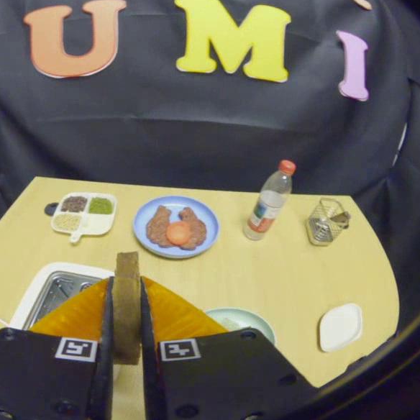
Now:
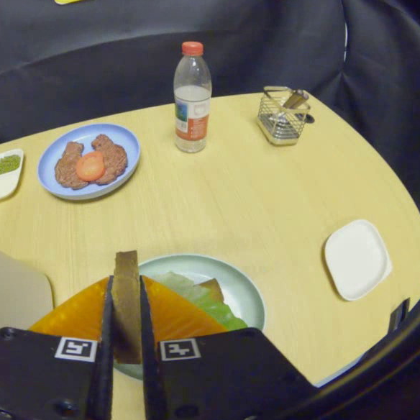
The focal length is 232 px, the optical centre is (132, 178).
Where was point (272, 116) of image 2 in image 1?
[318, 221]
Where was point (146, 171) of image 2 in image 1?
[218, 246]
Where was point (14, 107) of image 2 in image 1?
[111, 152]
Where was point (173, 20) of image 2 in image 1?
[267, 115]
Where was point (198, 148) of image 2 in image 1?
[258, 237]
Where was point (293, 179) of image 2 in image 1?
[316, 271]
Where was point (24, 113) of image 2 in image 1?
[118, 161]
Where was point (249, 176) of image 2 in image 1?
[288, 264]
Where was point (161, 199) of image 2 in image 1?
[224, 270]
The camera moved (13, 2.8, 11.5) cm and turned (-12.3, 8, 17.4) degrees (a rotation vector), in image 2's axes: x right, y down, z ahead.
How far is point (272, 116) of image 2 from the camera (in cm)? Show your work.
Same point in image 1: (318, 221)
Lens distortion: too large to triangulate
Estimated depth ≈ 40.7 cm
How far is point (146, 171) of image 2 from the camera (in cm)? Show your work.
Same point in image 1: (218, 246)
Lens distortion: too large to triangulate
Estimated depth ≈ 42.7 cm
